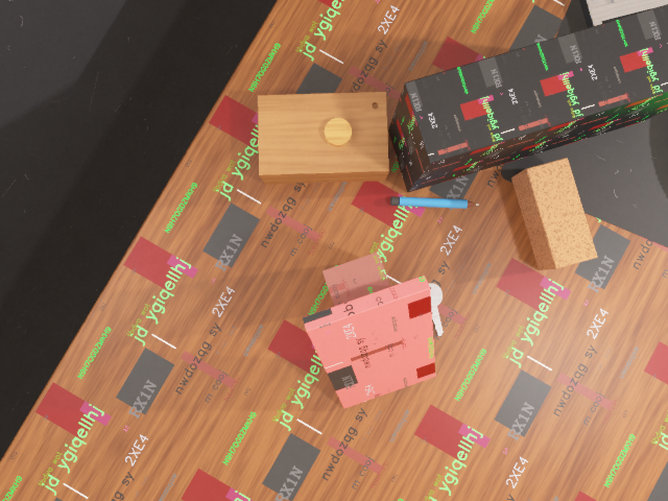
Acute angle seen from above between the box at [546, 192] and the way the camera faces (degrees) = 17
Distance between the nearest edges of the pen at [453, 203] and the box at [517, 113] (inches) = 0.2
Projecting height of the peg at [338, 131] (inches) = 0.3
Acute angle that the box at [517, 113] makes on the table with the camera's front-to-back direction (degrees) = 72
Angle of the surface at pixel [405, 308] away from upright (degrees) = 31
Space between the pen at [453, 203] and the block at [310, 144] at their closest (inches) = 0.7
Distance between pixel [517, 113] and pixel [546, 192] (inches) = 4.7
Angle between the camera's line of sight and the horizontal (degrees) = 86
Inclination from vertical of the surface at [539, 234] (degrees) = 0
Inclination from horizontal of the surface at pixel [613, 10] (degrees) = 1
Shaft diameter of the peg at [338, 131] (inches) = 1.0
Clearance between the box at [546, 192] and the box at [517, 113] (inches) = 0.6
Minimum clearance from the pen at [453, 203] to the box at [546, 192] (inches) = 1.6
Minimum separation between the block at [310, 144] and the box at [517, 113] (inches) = 0.2
